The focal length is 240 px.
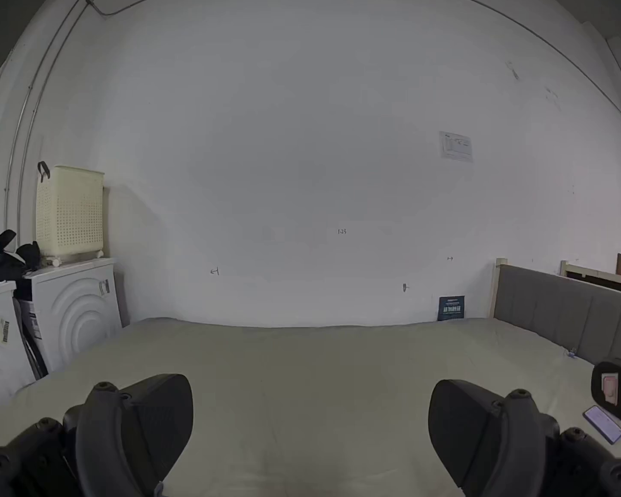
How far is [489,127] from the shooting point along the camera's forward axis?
1138 mm

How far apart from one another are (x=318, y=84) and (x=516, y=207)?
4.531 feet

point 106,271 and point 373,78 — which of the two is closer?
point 106,271

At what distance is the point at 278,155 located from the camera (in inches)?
45.33

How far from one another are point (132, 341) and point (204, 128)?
1.101 metres

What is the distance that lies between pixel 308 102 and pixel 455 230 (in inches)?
40.61

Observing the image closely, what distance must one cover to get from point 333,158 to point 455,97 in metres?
0.893

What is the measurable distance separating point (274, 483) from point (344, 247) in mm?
1003

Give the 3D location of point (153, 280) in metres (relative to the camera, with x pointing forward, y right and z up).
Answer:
(1.176, -0.875, -0.161)

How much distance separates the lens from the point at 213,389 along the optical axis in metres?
0.589

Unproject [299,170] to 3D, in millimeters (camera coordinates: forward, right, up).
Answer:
(1156, -56, 383)

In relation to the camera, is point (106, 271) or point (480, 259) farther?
point (480, 259)

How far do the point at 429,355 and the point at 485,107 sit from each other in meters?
1.507

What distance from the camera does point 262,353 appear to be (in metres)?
0.847

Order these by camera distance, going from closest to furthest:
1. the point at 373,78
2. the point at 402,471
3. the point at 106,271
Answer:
the point at 402,471 < the point at 106,271 < the point at 373,78

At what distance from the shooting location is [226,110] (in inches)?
44.63

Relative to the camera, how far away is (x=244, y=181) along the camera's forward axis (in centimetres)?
115.6

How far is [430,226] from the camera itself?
1.173m

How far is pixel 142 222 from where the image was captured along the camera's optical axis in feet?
3.801

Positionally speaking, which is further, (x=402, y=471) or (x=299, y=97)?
(x=299, y=97)

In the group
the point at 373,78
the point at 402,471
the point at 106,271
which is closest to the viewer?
the point at 402,471

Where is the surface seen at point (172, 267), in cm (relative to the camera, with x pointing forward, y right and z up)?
(117.3, -73.8, -9.1)

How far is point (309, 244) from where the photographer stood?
3.848ft
